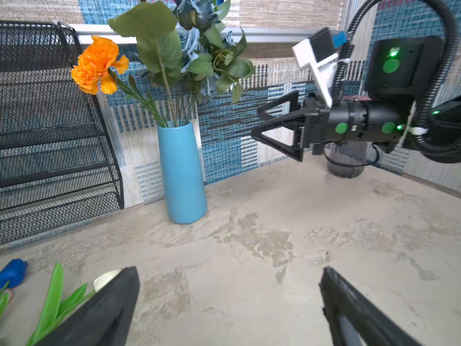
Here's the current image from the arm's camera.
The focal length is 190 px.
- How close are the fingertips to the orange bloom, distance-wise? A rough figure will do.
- About 301mm from the orange bloom.
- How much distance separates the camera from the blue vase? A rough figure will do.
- It's about 396mm away.
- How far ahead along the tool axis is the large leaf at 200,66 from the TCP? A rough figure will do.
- Still 296mm.
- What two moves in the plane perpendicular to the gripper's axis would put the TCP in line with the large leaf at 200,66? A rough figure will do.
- Go 39mm left and 83mm up.
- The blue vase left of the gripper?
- Yes.
